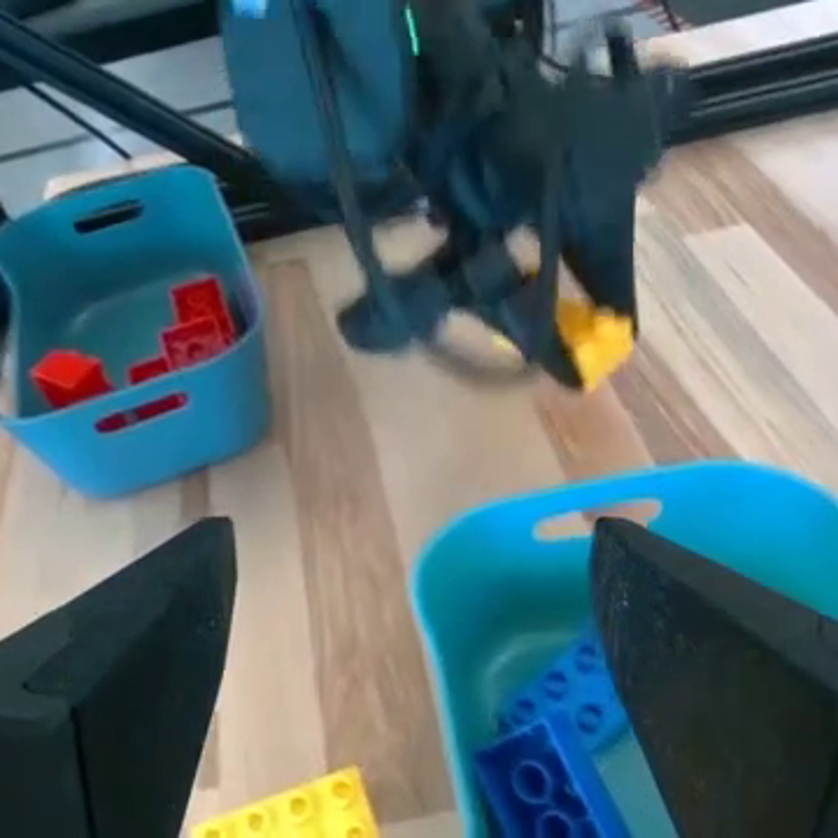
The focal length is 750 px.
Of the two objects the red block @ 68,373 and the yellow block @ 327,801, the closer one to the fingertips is the yellow block.
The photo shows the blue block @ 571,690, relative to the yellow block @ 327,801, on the right.
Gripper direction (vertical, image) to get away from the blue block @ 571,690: up.
